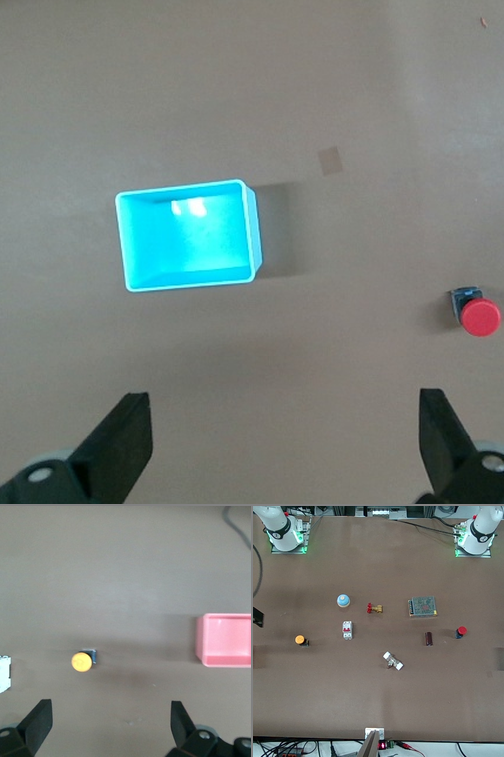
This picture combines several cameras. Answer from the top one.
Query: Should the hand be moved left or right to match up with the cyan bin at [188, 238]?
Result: Left, that's it.
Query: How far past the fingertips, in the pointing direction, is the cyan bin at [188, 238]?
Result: About 39.4 centimeters, forward only.
